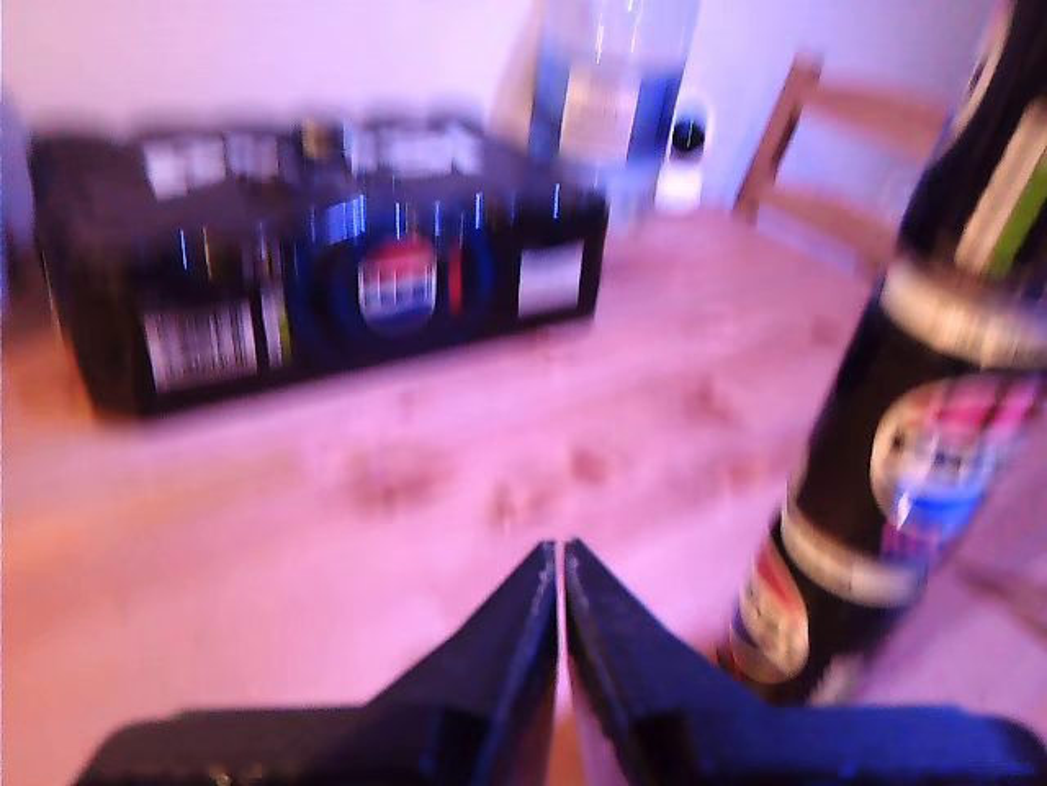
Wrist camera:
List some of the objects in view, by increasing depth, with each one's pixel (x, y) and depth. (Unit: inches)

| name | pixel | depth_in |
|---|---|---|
| black pepsi bottle | [938, 383] | 9.1 |
| black pepsi can pack | [184, 266] | 16.8 |
| clear plastic water bottle | [607, 82] | 28.3 |
| wooden chair | [908, 126] | 33.3 |

